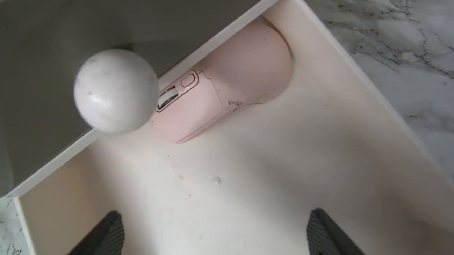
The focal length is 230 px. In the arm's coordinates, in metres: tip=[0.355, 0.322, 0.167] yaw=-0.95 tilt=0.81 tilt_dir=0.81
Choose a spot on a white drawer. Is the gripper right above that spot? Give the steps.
White drawer: pixel (215, 199)
Going straight down, the gripper lands at: (231, 209)
Error right in the image ≈ -0.012 m
Error up in the image ≈ 0.006 m
Image right, in the arm's axes = (cos(yaw), sin(yaw)) = (cos(-0.95), sin(-0.95)) = (0.582, -0.813)
Image up, in the arm's axes = (-sin(yaw), cos(yaw)) = (0.813, 0.582)
Move = error right × image right + error up × image up = -0.012 × (0.582, -0.813) + 0.006 × (0.813, 0.582) = (-0.002, 0.013) m
Target = tip + move = (0.355, 0.322) + (-0.002, 0.013) = (0.353, 0.335) m
Length of the move = √((-0.002)² + 0.013²) = 0.013 m
Lined up (within 0.02 m)? 0.013 < 0.02, so yes
